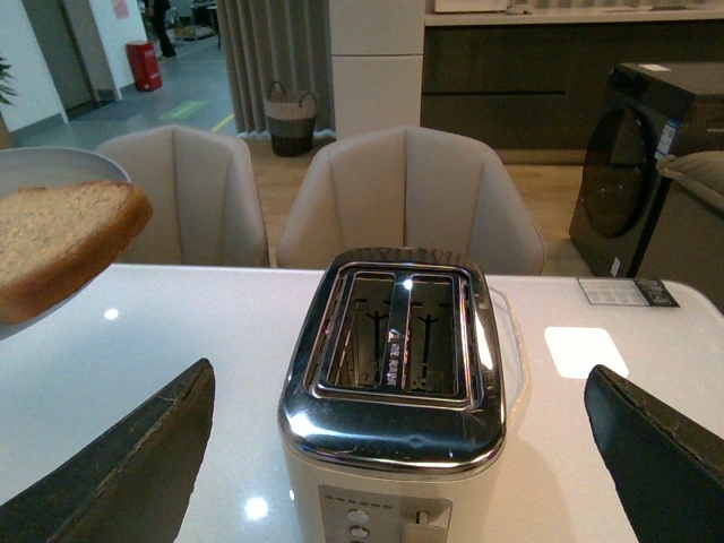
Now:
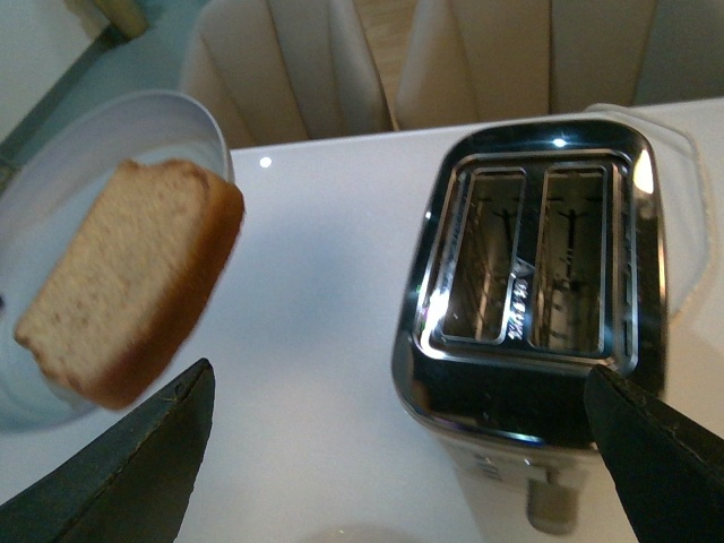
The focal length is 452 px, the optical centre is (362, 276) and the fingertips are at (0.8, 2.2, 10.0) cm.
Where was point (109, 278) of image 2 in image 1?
[18, 242]
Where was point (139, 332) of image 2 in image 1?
[62, 258]
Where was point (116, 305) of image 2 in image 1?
[31, 250]
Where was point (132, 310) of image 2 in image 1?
[53, 248]
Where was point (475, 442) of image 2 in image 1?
[353, 474]
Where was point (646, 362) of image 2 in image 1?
[489, 400]
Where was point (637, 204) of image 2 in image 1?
[476, 301]
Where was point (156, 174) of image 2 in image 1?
[70, 189]
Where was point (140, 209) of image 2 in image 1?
[53, 207]
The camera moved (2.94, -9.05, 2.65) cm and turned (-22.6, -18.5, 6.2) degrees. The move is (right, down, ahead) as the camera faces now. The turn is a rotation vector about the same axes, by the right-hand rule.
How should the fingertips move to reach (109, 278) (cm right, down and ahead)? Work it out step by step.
Same point in image 1: (18, 242)
Lens distortion: small
Without the rotation = (18, 242) rotated by (22.6, 18.5, -6.2) degrees = (179, 98)
Shift in y = 98 − 278 = -180 px
Pixels from centre = 98 − 276 = -178 px
Depth = (focal length × move down − pixels from centre × move ahead) ÷ shift = (452 × (-9.05) − (-178) × 2.65) ÷ (-180) = (-4090.6 − (-471.7)) ÷ (-180) = -3618.9 ÷ (-180) = 20.1 cm
Right of the camera = (x − centre x) × depth ÷ focal length = (109 − 362) × 20.1 ÷ 452 = -11.3 cm
Down from the camera = (y − centre y) × depth ÷ focal length = (278 − 276) × 20.1 ÷ 452 = 0.1 cm
From the fingertips = (right, down, depth) − fingertips = (-11.3, 0.1, 20.1) − (0.8, 2.2, 10.0) = (-12.1, -2.1, 10.1) cm
Between the fingers? no
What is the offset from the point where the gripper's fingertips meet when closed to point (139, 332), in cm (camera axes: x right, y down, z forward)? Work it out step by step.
Same point in image 1: (62, 258)
Lens distortion: small
Without the rotation = (62, 258) rotated by (22.6, 18.5, -6.2) degrees = (217, 107)
Shift in y = 107 − 332 = -225 px
Pixels from centre = 107 − 276 = -169 px
Depth = (focal length × move down − pixels from centre × move ahead) ÷ shift = (452 × (-9.05) − (-169) × 2.65) ÷ (-225) = (-4090.6 − (-447.85)) ÷ (-225) = -3642.75 ÷ (-225) = 16.2 cm
Right of the camera = (x − centre x) × depth ÷ focal length = (139 − 362) × 16.2 ÷ 452 = -8.0 cm
Down from the camera = (y − centre y) × depth ÷ focal length = (332 − 276) × 16.2 ÷ 452 = 2.0 cm
From the fingertips = (right, down, depth) − fingertips = (-8.0, 2.0, 16.2) − (0.8, 2.2, 10.0) = (-8.8, -0.2, 6.2) cm
Between the fingers? no
